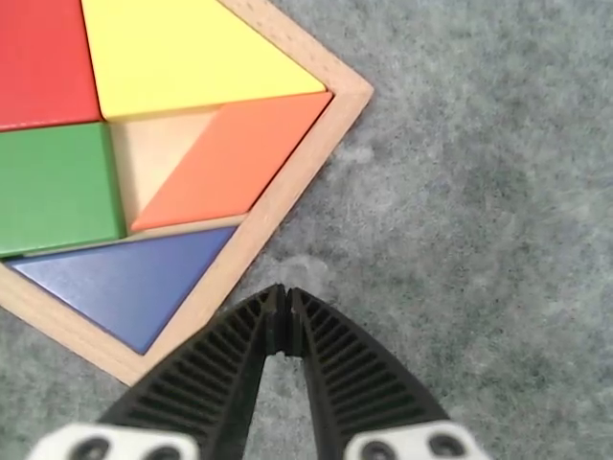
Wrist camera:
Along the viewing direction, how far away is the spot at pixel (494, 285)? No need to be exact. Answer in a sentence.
Its depth is about 0.16 metres.
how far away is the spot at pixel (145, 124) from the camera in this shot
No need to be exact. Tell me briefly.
0.14 metres.
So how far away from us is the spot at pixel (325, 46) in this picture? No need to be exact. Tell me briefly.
Around 0.15 metres.
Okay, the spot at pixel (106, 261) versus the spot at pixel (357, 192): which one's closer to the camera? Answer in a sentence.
The spot at pixel (106, 261) is closer to the camera.
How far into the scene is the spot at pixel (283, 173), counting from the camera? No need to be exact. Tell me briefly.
Around 0.14 metres.
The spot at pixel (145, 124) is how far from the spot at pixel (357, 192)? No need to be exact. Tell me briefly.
Close to 0.07 metres.
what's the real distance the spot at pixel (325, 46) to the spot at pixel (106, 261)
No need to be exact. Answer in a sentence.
It's about 0.10 metres.
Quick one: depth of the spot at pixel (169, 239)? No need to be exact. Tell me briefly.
0.14 metres from the camera.
